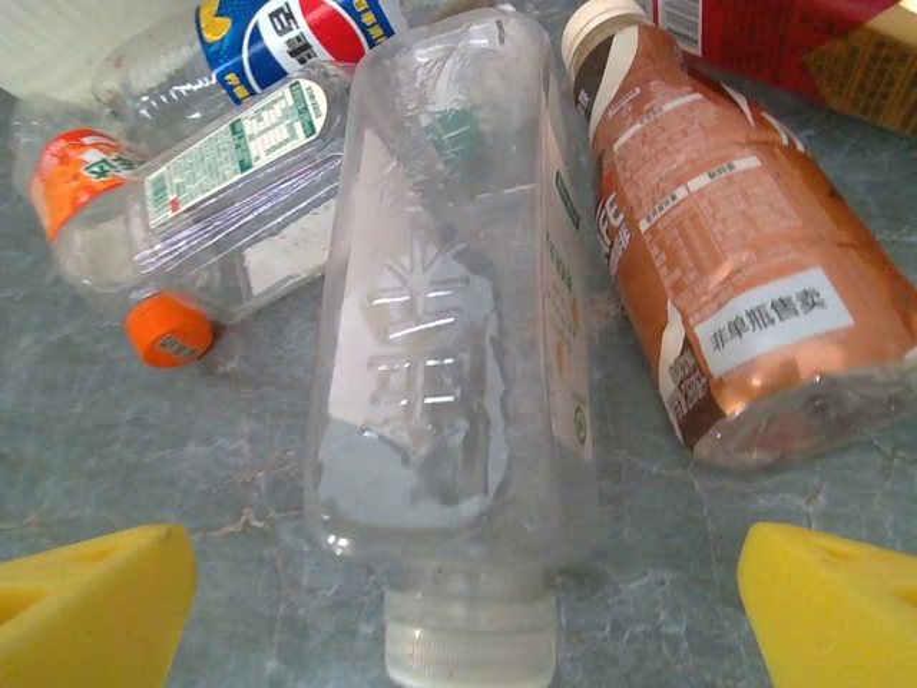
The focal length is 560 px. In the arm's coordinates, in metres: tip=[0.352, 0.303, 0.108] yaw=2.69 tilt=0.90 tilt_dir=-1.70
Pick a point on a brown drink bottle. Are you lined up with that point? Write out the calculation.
Brown drink bottle: at (731, 287)
Going straight down, the gripper lands at: (497, 552)
Error right in the image ~ 0.050 m
Error up in the image ~ 0.052 m
Image right, in the arm's axes = (cos(yaw), sin(yaw)) = (cos(2.69), sin(2.69)) = (-0.900, 0.436)
Image up, in the arm's axes = (-sin(yaw), cos(yaw)) = (-0.436, -0.900)
Move = error right * image right + error up * image up = 0.050 * (-0.900, 0.436) + 0.052 * (-0.436, -0.900) = (-0.068, -0.025) m
Goal = tip + move = (0.352, 0.303) + (-0.068, -0.025) = (0.284, 0.278) m
Length of the move = sqrt((-0.068)**2 + (-0.025)**2) = 0.072 m
Lined up (within 0.02 m)? 0.072 >= 0.02, so no
